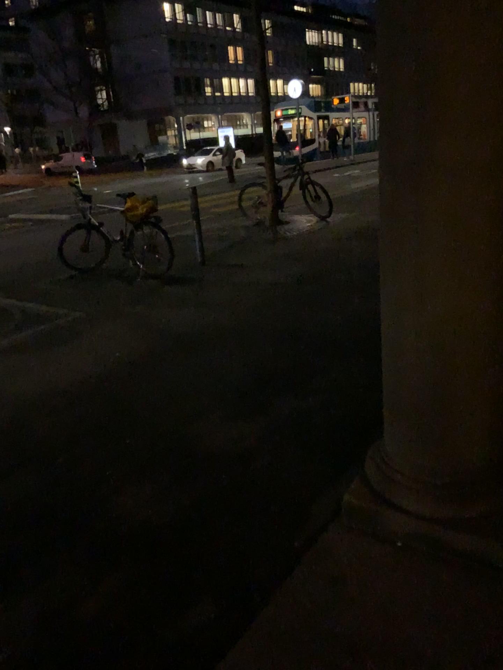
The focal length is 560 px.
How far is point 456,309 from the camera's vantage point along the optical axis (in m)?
1.71

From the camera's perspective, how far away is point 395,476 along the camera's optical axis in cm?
199

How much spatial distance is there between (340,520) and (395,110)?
1.44 meters

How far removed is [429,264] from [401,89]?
51 centimetres

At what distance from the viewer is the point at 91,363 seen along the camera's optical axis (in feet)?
13.2

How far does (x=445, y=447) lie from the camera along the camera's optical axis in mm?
1885

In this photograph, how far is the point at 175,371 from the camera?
3725 millimetres

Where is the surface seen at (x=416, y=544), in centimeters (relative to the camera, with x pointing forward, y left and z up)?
(191, -57, -74)

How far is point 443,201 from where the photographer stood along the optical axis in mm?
1609

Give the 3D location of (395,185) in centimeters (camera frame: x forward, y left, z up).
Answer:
(168, -44, 43)

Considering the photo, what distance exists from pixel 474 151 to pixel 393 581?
134 centimetres

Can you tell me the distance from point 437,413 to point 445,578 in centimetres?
52

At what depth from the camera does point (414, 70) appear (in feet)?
5.02

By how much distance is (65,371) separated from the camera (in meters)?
3.92

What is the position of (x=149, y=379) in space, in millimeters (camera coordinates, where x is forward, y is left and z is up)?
(3648, 659, -339)

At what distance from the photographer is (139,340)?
4.39m
